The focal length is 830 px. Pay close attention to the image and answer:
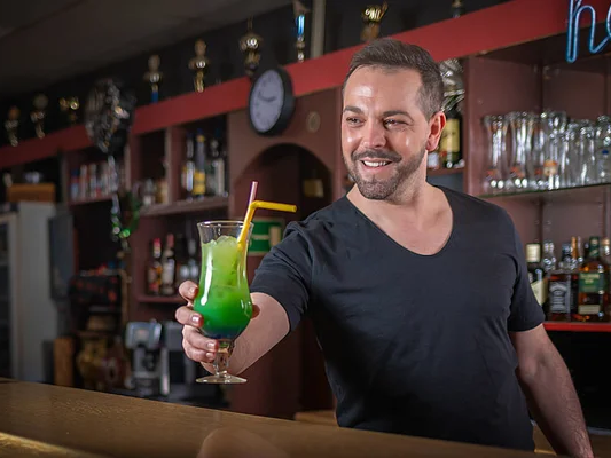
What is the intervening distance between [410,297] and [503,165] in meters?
1.76

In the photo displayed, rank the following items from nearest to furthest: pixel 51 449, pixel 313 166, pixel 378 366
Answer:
pixel 51 449 < pixel 378 366 < pixel 313 166

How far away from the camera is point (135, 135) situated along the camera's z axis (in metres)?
5.76

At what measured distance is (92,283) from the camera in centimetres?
632

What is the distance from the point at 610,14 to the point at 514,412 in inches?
65.1

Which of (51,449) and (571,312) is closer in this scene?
(51,449)

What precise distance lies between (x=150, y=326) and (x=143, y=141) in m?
1.33

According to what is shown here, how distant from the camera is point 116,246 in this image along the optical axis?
700 centimetres

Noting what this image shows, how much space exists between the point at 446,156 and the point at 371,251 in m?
1.88

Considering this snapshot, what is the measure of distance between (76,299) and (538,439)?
449 cm

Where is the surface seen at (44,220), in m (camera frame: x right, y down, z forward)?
(-2.20, -0.07, 7.02)

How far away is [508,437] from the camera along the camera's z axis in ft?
5.92

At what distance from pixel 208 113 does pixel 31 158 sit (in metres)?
2.81

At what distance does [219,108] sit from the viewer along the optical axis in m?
4.83

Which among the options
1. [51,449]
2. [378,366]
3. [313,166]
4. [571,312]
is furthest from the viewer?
[313,166]

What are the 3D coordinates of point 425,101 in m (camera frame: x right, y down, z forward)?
(0.28, -0.29, 1.91)

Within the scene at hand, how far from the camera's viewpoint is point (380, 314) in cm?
179

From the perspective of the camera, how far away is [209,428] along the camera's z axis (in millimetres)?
1314

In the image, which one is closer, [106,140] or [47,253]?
[106,140]

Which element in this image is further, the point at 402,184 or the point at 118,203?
the point at 118,203

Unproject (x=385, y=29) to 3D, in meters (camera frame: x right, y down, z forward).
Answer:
(0.43, -1.08, 4.50)

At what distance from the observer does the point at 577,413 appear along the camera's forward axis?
2007mm

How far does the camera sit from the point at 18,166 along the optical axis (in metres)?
7.56
